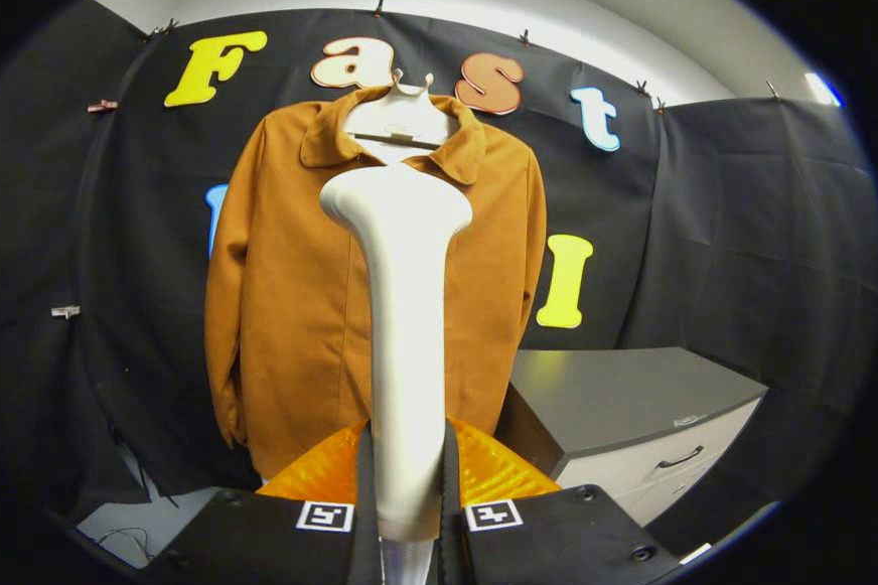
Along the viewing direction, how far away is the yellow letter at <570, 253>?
~88.9 cm
